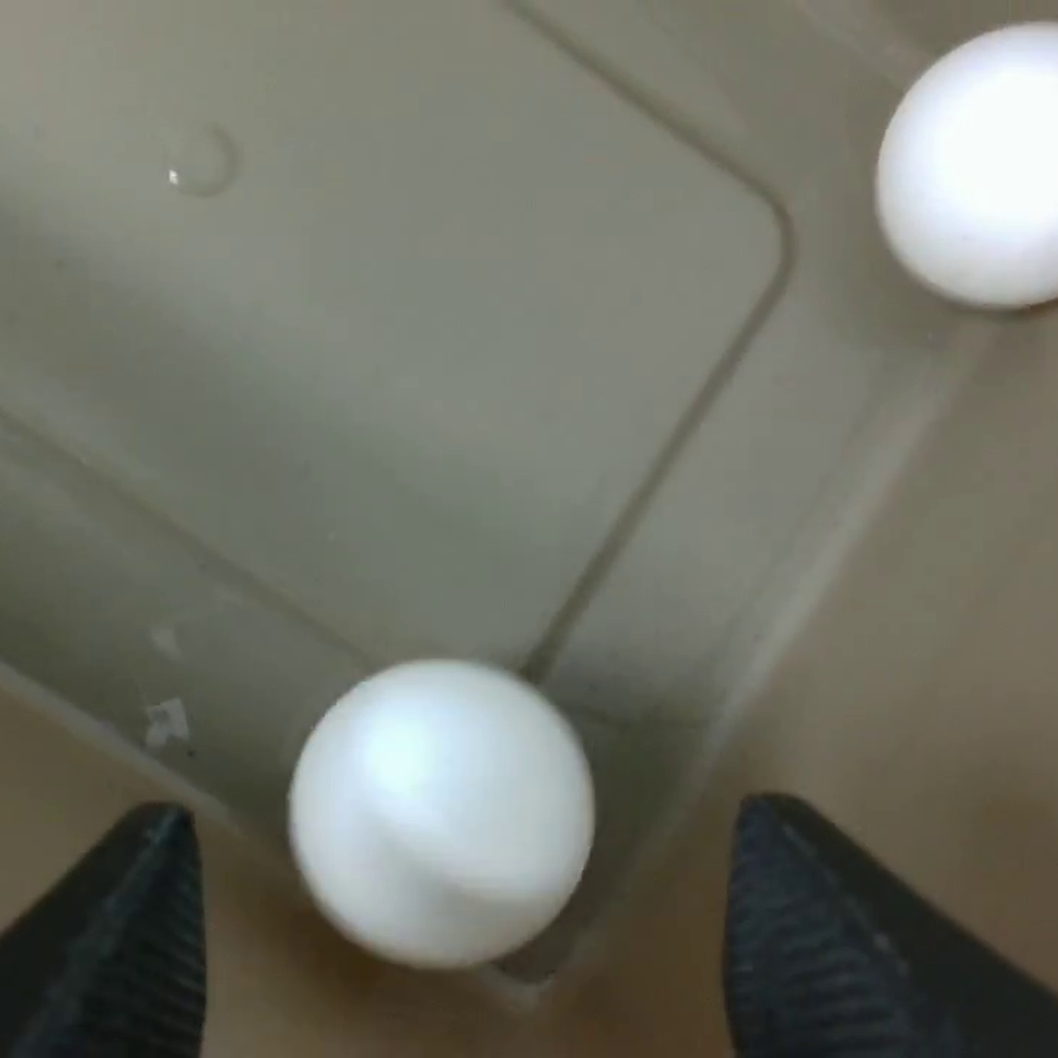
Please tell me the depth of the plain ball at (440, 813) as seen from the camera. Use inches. ~6.7 in.
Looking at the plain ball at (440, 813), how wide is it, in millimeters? ~41 mm.
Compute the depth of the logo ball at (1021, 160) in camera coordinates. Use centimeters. ~18.4 cm.
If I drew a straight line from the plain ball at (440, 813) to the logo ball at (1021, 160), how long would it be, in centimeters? ~11.9 cm.
